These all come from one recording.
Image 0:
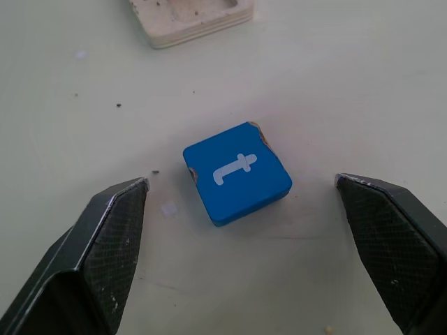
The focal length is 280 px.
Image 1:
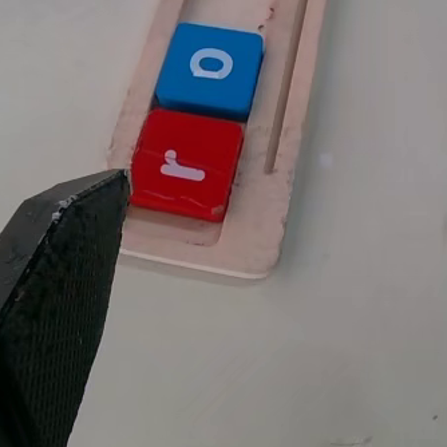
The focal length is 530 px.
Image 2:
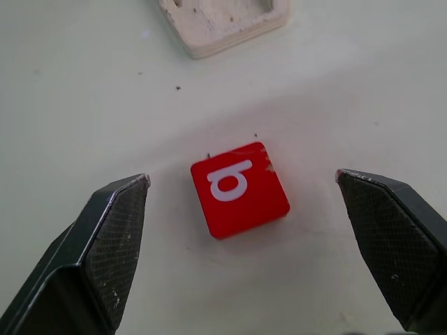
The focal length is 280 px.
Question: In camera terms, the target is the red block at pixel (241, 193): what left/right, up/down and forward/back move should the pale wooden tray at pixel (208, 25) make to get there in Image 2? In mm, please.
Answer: 14 millimetres to the right; 87 millimetres down; 44 millimetres back

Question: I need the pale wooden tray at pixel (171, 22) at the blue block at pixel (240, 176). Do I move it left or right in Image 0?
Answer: Right

